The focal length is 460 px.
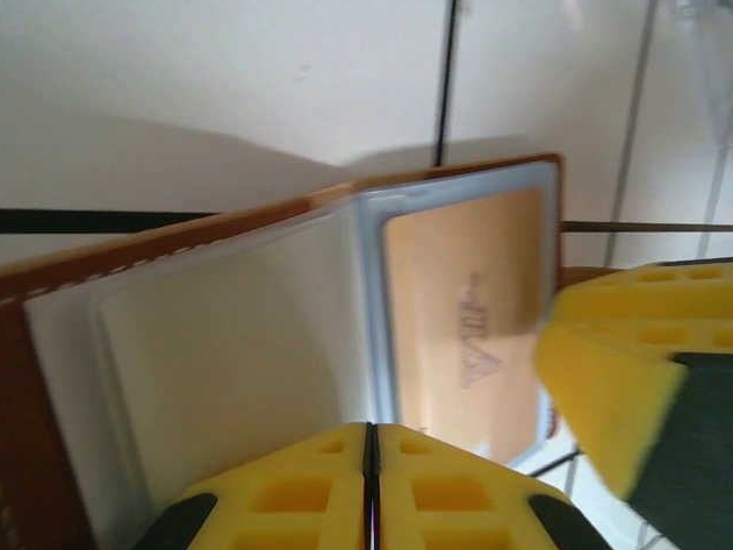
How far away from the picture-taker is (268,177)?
0.095 m

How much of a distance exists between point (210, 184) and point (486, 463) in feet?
0.229

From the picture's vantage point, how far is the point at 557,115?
0.146 metres

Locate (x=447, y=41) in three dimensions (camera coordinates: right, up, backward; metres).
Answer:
(0.020, 0.059, -0.115)

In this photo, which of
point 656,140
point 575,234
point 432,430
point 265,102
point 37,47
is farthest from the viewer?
point 656,140

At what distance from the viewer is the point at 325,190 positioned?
0.337 ft

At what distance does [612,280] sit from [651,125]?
0.087m

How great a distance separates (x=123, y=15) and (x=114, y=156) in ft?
0.075

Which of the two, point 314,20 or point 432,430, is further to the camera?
point 432,430

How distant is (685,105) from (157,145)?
21.7 centimetres

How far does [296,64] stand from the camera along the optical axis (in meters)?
0.093

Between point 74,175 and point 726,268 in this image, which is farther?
point 726,268

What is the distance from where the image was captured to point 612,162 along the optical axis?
0.564 ft

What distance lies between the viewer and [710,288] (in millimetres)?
119

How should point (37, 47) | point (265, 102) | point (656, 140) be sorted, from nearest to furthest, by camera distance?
point (37, 47) → point (265, 102) → point (656, 140)

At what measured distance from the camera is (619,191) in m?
0.179

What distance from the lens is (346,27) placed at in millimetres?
98

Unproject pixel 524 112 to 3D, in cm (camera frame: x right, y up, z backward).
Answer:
(4.7, 4.9, -13.7)

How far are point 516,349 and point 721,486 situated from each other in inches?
2.26

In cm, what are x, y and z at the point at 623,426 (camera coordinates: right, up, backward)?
(5.4, -3.2, -9.6)

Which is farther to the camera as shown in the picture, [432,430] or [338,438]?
[432,430]

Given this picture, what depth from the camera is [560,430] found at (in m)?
0.188
